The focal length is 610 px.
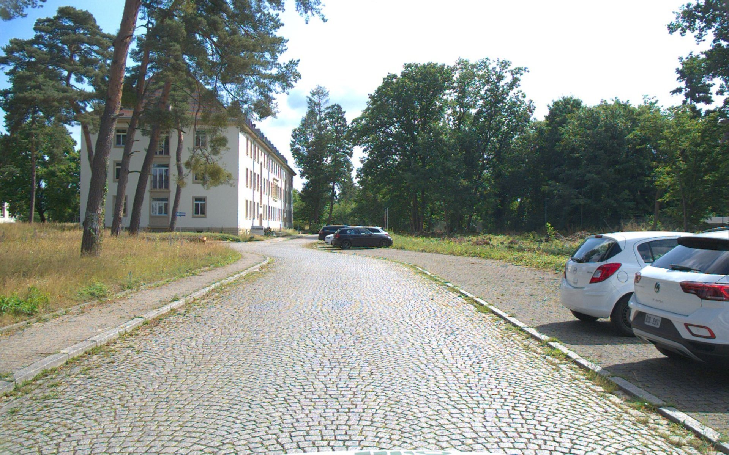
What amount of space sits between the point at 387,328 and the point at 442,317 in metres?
1.66

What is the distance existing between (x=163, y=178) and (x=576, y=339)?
205 ft

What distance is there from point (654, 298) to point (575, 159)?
7641cm

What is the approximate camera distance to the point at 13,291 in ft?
32.9

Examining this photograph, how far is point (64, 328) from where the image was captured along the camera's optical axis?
29.7ft

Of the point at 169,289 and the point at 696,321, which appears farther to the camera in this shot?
the point at 169,289

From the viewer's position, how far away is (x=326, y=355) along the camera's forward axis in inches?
296

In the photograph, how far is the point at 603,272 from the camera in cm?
917

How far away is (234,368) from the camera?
22.2 ft

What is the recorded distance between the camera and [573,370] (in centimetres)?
717

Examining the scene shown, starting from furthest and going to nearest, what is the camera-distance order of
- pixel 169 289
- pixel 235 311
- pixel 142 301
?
1. pixel 169 289
2. pixel 142 301
3. pixel 235 311

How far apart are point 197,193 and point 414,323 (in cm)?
5942

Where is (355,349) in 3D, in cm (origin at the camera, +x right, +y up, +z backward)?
(-18, -153, -781)

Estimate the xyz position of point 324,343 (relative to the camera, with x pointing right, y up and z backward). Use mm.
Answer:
(-615, -1533, -8227)

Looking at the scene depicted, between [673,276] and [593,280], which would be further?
[593,280]

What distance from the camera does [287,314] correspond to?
1089 centimetres

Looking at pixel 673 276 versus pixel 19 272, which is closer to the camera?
pixel 673 276

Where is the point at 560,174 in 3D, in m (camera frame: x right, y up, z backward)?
(24.67, 6.06, -79.39)

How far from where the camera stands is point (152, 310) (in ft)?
36.5

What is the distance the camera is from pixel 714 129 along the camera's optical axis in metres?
60.9

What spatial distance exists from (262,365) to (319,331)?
7.39 ft

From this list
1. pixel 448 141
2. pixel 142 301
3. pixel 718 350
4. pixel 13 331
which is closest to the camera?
pixel 718 350

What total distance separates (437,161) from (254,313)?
68.6m
